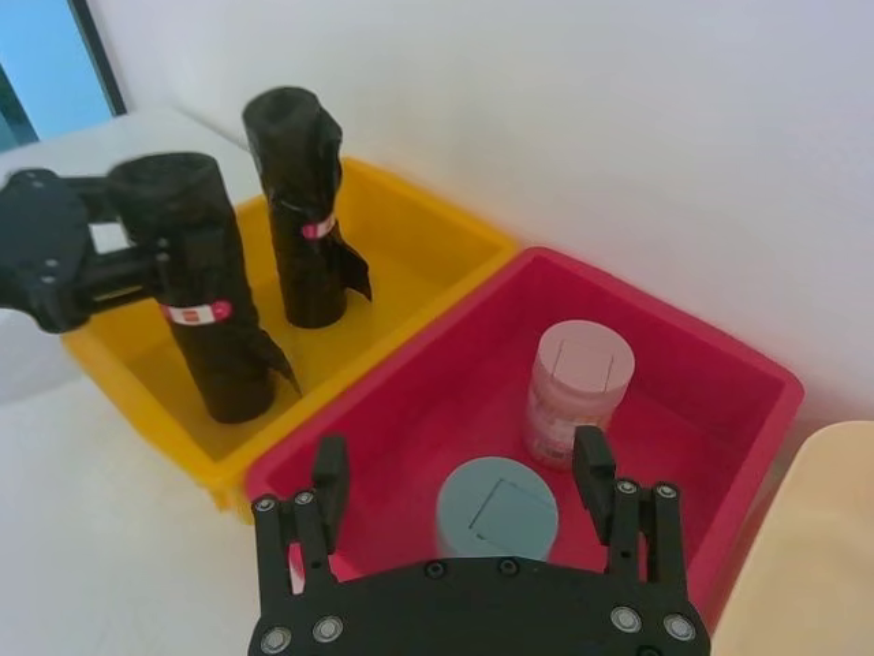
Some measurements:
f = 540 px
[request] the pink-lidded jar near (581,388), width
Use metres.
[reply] 0.046 metres
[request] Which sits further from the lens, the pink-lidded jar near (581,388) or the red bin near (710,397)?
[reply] the red bin
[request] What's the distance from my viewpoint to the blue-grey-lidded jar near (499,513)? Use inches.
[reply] 8.3 inches
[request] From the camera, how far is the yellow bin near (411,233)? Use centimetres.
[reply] 41.1 centimetres
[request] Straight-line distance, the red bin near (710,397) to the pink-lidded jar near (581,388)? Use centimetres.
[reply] 10.9 centimetres
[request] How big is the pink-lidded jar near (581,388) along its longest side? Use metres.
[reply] 0.085 metres
